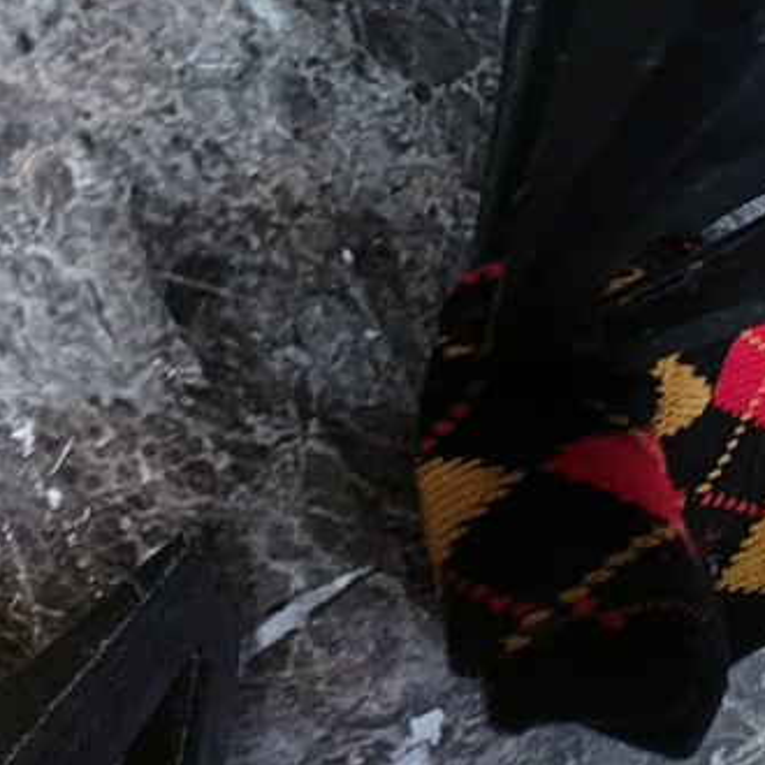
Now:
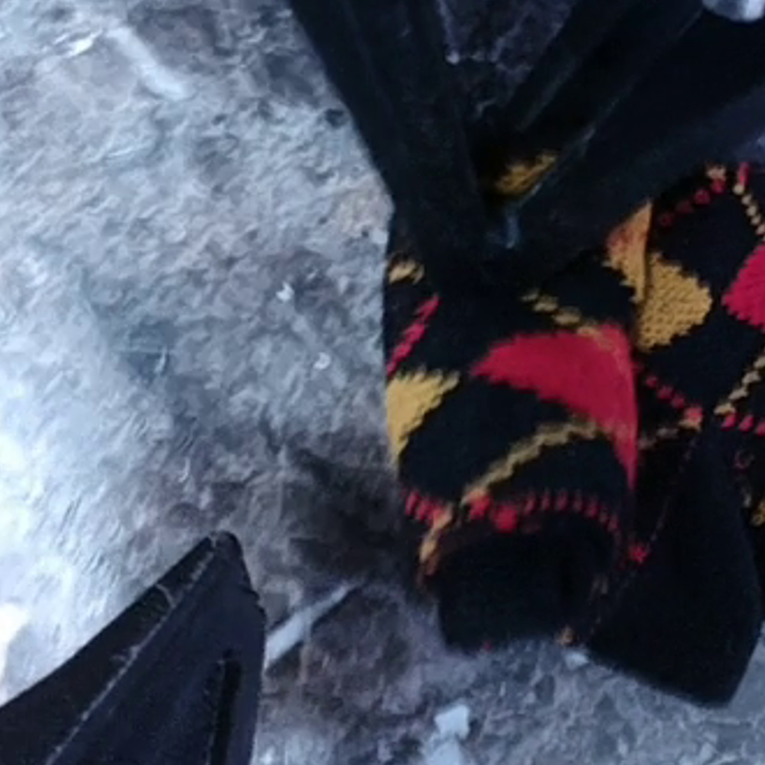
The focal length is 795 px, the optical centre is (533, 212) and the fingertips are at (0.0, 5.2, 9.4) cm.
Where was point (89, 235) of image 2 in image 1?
[151, 145]
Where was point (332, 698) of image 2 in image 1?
[315, 695]
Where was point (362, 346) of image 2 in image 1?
[412, 323]
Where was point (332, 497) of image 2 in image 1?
[356, 475]
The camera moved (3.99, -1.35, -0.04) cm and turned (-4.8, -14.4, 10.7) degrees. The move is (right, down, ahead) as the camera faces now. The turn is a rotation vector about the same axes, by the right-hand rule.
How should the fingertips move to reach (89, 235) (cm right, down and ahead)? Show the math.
Same point in image 1: (151, 145)
Lens distortion: too large to triangulate
Estimated depth: about 10.7 cm
Right of the camera: about -6.7 cm
Down from the camera: about 0.3 cm
From the fingertips = (right, down, depth) - fingertips = (-6.7, 0.3, 10.7) - (0.0, 5.2, 9.4) = (-6.7, -4.9, 1.3) cm
Between the fingers? no
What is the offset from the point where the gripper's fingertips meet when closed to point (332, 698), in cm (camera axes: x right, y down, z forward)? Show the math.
Same point in image 1: (315, 695)
Lens distortion: significant, but it mostly cancels in the depth
With the camera's turn undone = (315, 695) rotated by (4.8, 14.4, -10.7) degrees = (604, 610)
Disparity in x = 604 - 332 = 272 px
Pixels from centre = 604 - 533 = 71 px
Depth = (focal length * move right - pixels from centre * move ahead) / disparity = (795 * 3.99 - 71 * (-0.04)) / 272 = (3172.05 - (-2.84)) / 272 = 3174.89 / 272 = 11.7 cm
Right of the camera: about -3.5 cm
Down from the camera: about 8.4 cm
From the fingertips = (right, down, depth) - fingertips = (-3.5, 8.4, 11.7) - (0.0, 5.2, 9.4) = (-3.5, 3.2, 2.3) cm
Between the fingers? no
